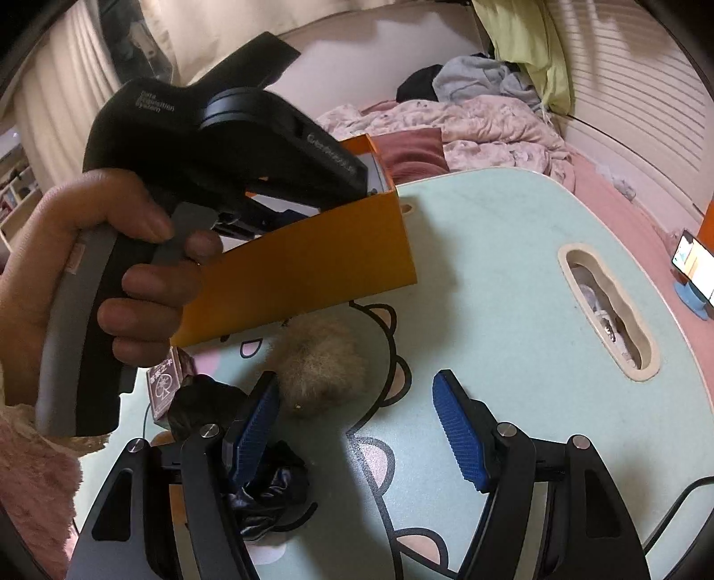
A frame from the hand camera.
**Of the two, point [136, 423] and point [237, 398], which is closest to the camera?**
Point [237, 398]

**Give me the depth of point [293, 420].**
Approx. 5.4in

**Please tell me the depth of point [255, 241] as seen from the camera.**
Approx. 5.4in

**Please tell me whether point [352, 475] or point [205, 347] is farther from the camera.**
Point [205, 347]

**How far away does point [522, 136] sit from the point where this was shot?**
Approx. 21.6in

**How far is it from point [255, 241] over to point [293, 420]?**
Approx. 3.9in

